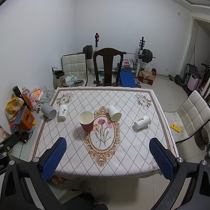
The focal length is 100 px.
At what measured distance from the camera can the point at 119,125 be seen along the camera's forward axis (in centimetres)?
61.7

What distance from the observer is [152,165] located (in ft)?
1.40

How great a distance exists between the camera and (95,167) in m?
0.43

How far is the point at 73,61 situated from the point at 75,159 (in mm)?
1421

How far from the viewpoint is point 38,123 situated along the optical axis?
0.62 meters

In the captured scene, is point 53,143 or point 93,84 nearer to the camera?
point 53,143

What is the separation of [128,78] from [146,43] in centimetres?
115.2

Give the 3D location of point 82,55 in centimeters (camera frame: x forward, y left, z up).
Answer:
(137.9, 35.2, 76.1)

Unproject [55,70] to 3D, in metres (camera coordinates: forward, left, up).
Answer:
(1.198, 0.687, 0.484)

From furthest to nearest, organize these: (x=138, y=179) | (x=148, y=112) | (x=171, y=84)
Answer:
(x=171, y=84) → (x=138, y=179) → (x=148, y=112)

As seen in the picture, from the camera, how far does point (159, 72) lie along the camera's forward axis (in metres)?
2.59

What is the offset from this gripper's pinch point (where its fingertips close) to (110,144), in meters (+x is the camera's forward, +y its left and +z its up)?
(0.401, -0.024, -0.179)

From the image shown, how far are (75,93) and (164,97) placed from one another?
6.473 feet

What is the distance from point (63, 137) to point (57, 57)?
48.11 inches

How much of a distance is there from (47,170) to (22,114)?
67.8cm

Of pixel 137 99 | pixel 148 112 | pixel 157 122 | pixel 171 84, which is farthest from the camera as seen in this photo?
pixel 171 84

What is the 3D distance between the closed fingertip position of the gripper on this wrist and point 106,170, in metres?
0.41

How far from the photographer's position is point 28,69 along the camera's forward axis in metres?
0.69

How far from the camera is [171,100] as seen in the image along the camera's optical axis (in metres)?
1.92

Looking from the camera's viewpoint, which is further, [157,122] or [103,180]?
[103,180]

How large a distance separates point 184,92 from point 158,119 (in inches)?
98.03

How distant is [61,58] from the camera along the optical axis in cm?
139.3

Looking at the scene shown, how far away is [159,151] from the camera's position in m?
0.08

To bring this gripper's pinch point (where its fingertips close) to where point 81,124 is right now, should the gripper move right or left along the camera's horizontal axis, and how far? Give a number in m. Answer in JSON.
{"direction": "left", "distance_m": 0.125}

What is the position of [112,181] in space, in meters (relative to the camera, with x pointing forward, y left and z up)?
(0.901, -0.077, -0.881)

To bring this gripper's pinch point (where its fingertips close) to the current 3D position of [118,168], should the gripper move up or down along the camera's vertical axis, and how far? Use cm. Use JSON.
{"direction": "down", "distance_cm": 27.8}

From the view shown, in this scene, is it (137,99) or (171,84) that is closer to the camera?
(137,99)
